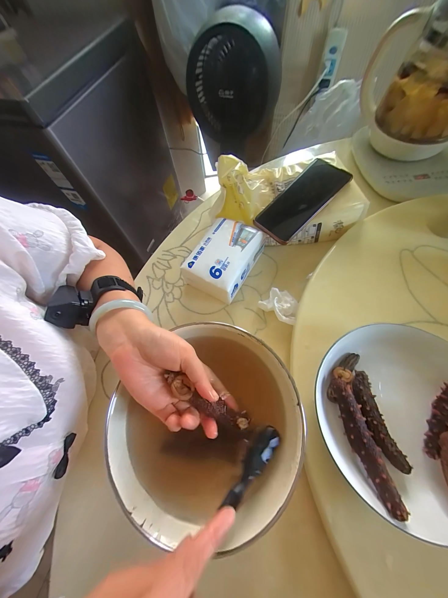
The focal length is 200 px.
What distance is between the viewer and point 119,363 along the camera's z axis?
20.4 cm

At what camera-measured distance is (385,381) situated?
0.797 feet

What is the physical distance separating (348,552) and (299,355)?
184 millimetres

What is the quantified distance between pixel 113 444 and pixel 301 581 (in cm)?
24.6

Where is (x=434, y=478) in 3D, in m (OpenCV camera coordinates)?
(0.208, 0.178, 0.200)

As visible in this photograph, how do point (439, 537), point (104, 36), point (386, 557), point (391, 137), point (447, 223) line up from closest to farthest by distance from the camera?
1. point (439, 537)
2. point (386, 557)
3. point (447, 223)
4. point (391, 137)
5. point (104, 36)

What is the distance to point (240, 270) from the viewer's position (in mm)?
316

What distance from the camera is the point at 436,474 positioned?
0.201m

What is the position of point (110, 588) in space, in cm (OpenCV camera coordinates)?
(-7.6, 19.4, 13.5)

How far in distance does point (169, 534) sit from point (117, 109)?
1.355m

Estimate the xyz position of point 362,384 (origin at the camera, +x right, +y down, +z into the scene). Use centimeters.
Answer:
(15.5, 9.5, 22.5)

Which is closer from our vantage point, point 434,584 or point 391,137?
point 434,584

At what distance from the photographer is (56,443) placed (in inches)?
8.18

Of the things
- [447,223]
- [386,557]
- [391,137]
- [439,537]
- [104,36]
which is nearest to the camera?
[439,537]

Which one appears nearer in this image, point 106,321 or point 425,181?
point 106,321

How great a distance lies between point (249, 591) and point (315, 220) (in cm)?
47.1

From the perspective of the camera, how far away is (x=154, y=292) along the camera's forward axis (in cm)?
37.9

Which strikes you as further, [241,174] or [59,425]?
[241,174]

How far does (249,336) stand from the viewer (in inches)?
9.58

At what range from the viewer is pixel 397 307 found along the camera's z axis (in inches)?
11.34

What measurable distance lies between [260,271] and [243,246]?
6.6 centimetres

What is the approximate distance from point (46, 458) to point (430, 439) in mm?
388

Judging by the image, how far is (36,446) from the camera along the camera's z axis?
19.0cm
